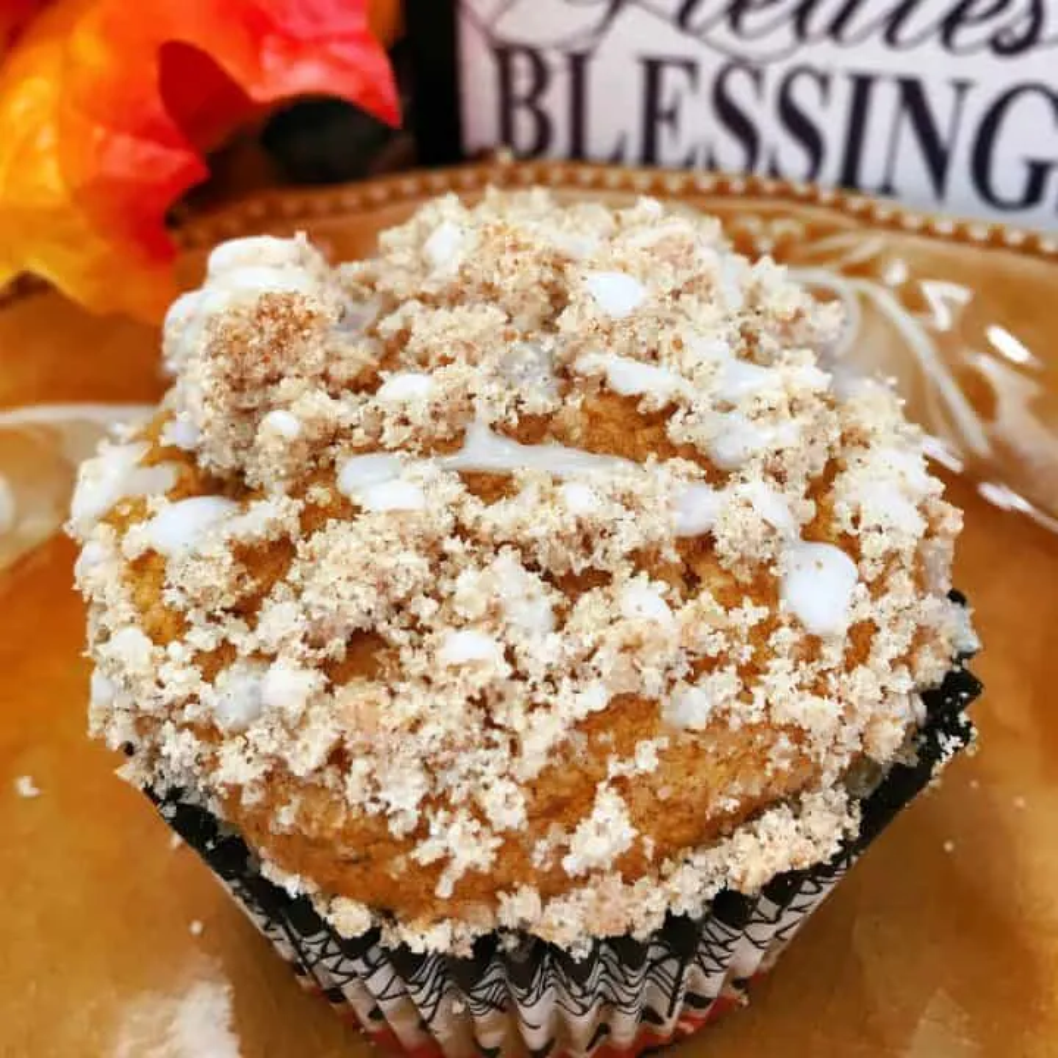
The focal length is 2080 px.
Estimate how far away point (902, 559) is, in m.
0.175
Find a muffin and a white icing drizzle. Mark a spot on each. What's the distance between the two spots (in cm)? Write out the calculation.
Muffin: pixel (517, 617), depth ≈ 16.6 cm
White icing drizzle: pixel (525, 456), depth ≈ 17.5 cm
Difference in the image plane ≈ 1.3 cm
Depth difference = 17.5 − 16.6 = 0.9 cm
Total distance = √(difference in the image plane² + depth difference²) = √(1.3² + 0.9²) = 1.6 cm
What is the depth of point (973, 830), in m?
0.208
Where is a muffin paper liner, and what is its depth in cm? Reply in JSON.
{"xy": [542, 972], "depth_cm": 17.2}
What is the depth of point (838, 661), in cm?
17.0
